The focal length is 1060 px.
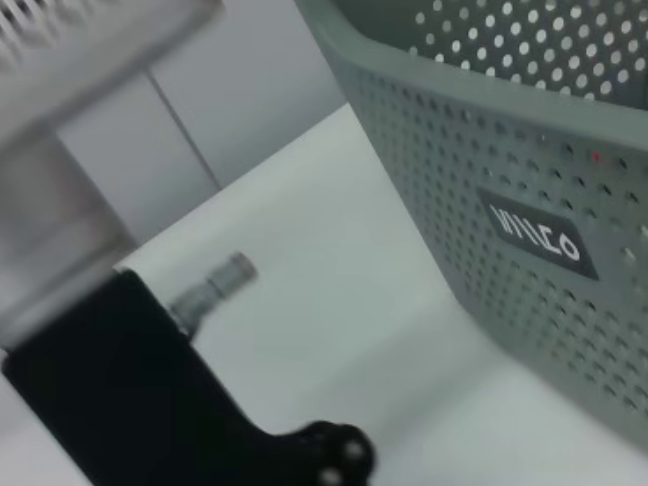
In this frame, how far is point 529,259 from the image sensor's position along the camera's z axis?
343 mm

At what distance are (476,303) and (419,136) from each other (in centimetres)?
9.9

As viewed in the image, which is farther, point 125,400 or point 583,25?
point 583,25

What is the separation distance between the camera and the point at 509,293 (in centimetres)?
38.3

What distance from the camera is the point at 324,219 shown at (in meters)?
0.637

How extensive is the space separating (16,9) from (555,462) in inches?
10.11

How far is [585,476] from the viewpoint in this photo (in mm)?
378

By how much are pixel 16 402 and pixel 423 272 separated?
0.268m

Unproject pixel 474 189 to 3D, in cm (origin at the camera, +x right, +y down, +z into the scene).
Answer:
(4.9, -1.7, 34.9)

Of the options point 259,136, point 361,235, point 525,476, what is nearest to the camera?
point 525,476

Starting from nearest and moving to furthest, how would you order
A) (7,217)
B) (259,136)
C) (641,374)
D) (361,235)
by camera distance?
(7,217)
(641,374)
(361,235)
(259,136)

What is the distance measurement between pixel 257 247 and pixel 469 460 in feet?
0.884

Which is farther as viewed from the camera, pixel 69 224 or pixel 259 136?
pixel 259 136

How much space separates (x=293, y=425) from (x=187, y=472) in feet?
0.727

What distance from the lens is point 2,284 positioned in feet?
0.826

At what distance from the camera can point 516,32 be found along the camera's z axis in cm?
49.8

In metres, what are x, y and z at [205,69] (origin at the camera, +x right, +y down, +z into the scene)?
(-0.082, -0.120, 0.747)

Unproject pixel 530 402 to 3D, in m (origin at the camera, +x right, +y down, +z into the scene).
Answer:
(0.082, 0.064, 0.422)

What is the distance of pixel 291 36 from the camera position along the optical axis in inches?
30.23

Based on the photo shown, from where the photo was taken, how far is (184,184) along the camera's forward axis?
765 mm

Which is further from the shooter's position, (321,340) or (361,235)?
(361,235)

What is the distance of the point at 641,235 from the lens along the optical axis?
0.271 m

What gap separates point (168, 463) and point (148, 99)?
50.2cm
